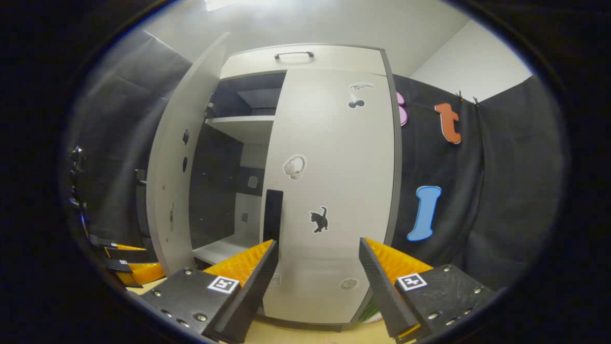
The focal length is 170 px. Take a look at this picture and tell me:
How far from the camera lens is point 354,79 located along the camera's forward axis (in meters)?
0.325

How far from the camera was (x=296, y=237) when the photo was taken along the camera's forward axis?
28.2 centimetres

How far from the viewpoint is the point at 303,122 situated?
1.029ft

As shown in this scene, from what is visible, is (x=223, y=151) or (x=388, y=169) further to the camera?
(x=223, y=151)

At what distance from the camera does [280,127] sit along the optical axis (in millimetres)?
316

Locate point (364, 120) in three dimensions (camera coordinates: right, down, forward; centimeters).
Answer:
(11.8, -11.8, 30.4)

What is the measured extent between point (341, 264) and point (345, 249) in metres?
0.039

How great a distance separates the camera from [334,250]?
0.892ft

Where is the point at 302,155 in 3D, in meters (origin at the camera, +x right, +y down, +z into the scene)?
(-0.006, -0.034, 0.303)

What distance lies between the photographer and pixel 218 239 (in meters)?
0.515

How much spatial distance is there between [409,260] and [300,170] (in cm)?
24.0

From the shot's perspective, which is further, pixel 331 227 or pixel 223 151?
pixel 223 151

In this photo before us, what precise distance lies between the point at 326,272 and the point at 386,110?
1.296 feet

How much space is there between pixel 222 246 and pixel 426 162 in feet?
2.974

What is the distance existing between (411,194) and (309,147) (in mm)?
573

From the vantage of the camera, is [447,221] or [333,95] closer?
[333,95]

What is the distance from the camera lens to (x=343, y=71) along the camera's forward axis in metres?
0.334

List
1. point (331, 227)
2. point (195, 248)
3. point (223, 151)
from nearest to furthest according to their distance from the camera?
1. point (331, 227)
2. point (195, 248)
3. point (223, 151)

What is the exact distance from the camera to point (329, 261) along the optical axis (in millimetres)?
269

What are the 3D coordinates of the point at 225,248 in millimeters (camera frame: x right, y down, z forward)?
(-268, 285, 450)

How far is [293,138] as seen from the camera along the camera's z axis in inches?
12.21

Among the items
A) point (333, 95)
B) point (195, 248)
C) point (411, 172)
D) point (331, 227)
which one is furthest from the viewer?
point (411, 172)

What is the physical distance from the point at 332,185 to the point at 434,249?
0.802 meters
